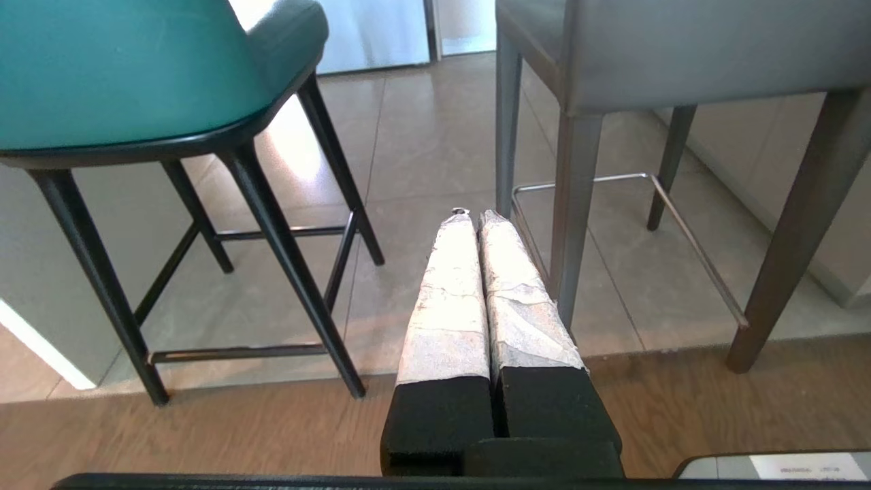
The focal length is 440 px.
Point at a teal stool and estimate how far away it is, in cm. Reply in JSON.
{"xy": [129, 69], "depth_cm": 42.0}
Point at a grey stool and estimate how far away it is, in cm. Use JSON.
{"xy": [680, 47], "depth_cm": 44.0}
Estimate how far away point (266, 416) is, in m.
0.83
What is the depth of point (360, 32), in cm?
205.3
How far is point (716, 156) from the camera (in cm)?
118.1
